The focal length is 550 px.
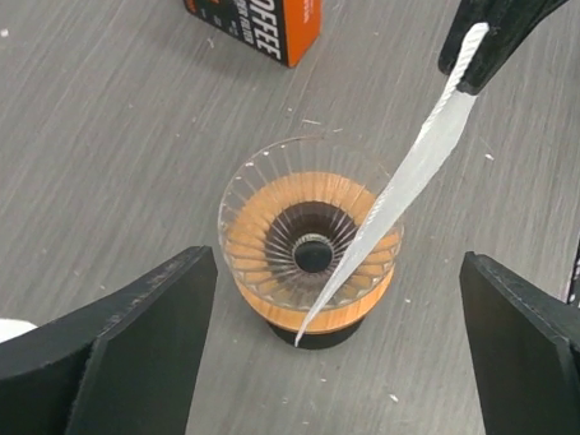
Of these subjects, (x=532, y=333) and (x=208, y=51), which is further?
(x=208, y=51)

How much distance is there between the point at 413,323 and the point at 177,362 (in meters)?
0.364

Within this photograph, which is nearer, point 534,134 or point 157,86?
point 534,134

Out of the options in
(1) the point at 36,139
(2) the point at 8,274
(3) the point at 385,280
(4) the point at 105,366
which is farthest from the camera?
(1) the point at 36,139

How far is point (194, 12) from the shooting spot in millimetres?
568

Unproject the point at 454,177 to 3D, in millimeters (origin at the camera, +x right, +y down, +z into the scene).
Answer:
(153, -37, 498)

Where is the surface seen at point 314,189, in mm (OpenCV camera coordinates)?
(16, -17, 336)

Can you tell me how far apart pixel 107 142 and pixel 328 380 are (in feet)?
0.974

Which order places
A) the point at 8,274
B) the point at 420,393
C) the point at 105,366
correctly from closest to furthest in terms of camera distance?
the point at 105,366
the point at 420,393
the point at 8,274

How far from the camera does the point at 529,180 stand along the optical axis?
49.2 cm

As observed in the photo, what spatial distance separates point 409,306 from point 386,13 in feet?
1.007

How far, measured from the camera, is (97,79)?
1.821 feet

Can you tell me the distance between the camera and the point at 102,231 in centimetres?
50.1

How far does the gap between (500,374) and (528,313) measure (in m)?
0.020

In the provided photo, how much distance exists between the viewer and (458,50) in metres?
0.137

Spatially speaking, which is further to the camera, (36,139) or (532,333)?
(36,139)

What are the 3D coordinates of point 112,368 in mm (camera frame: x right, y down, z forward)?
(-27, 23, 87)

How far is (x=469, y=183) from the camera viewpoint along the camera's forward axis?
19.47 inches

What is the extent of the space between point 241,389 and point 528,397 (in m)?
0.380

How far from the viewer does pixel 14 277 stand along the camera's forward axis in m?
0.492

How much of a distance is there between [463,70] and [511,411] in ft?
0.273

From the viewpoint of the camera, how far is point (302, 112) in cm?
53.0

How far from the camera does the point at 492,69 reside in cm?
13.7
